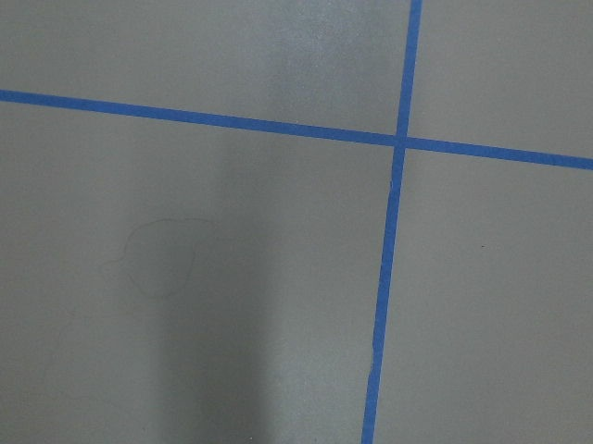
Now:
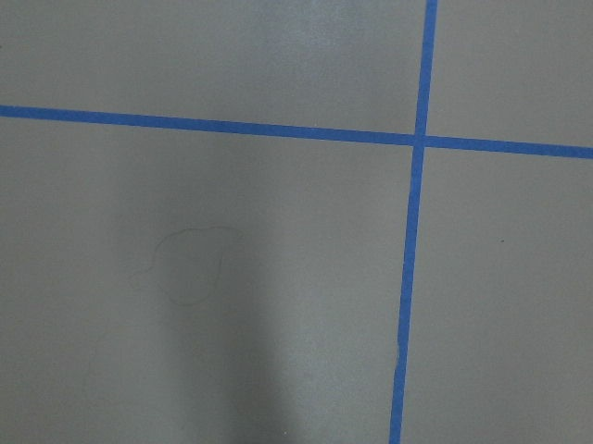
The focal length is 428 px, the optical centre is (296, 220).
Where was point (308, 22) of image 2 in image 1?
[294, 21]
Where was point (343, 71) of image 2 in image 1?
[326, 70]
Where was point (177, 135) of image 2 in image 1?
[158, 125]
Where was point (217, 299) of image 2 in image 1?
[188, 293]
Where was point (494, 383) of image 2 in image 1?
[471, 394]
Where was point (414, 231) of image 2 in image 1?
[393, 232]
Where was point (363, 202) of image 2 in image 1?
[342, 200]
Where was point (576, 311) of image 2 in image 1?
[557, 321]
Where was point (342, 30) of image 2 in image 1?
[327, 31]
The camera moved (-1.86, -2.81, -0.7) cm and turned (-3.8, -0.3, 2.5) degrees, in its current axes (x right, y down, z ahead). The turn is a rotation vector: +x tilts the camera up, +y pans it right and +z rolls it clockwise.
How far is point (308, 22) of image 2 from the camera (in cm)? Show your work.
In image 1: (294, 21)
Lens distortion: small
With the camera's turn undone = (294, 21) rotated by (3.8, 0.3, -2.5) degrees = (287, -14)
Disparity in y = -14 − 22 = -36 px
Pixels from centre = -14 − 220 = -234 px
Depth = (focal length × move down − pixels from centre × move ahead) ÷ disparity = (428 × (-2.81) − (-234) × (-0.7)) ÷ (-36) = (-1202.68 − 163.8) ÷ (-36) = -1366.48 ÷ (-36) = 38.0 cm
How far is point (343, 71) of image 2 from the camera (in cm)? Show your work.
In image 1: (326, 70)
Lens distortion: small
With the camera's turn undone = (326, 70) rotated by (3.8, 0.3, -2.5) degrees = (322, 36)
Disparity in y = 36 − 71 = -35 px
Pixels from centre = 36 − 220 = -184 px
Depth = (focal length × move down − pixels from centre × move ahead) ÷ disparity = (428 × (-2.81) − (-184) × (-0.7)) ÷ (-35) = (-1202.68 − 128.8) ÷ (-35) = -1331.48 ÷ (-35) = 38.0 cm
